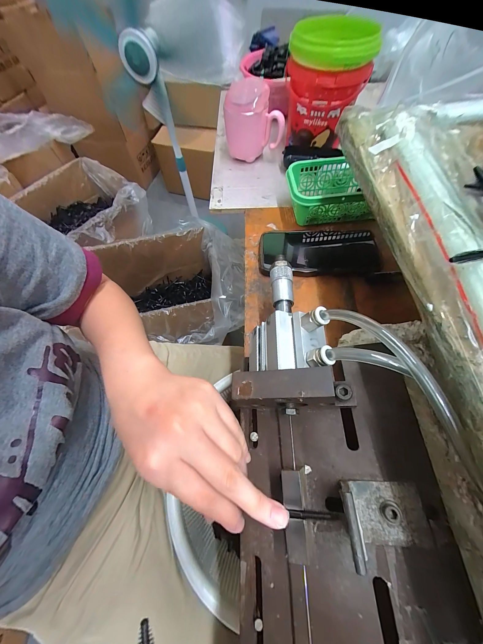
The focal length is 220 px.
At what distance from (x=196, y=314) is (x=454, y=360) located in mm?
571

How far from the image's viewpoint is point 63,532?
0.859ft

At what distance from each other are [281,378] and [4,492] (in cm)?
21.4

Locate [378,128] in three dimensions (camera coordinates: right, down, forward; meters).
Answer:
(0.136, -0.191, 0.221)

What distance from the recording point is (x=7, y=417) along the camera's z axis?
0.607 ft

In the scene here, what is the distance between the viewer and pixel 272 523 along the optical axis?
0.15 metres

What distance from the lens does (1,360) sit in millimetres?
174

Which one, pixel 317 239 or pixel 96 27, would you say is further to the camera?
pixel 96 27

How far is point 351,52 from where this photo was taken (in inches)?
12.55

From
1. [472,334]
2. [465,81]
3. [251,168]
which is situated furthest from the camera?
[251,168]

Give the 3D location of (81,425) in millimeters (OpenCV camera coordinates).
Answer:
(-186, 120, 261)

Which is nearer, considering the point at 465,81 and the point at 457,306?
the point at 457,306

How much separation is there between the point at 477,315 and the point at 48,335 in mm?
324

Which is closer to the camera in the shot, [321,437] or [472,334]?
[472,334]

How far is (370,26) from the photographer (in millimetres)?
292

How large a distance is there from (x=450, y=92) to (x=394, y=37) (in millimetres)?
500

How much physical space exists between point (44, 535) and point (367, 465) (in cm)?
32.7

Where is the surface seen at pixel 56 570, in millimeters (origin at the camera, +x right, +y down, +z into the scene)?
(-222, 298, 268)

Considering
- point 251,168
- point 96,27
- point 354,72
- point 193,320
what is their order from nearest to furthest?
point 354,72 < point 251,168 < point 193,320 < point 96,27

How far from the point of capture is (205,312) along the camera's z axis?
0.64 meters

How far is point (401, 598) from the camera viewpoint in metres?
0.14

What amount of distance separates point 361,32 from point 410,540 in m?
0.55

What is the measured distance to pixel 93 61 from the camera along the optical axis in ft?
3.52
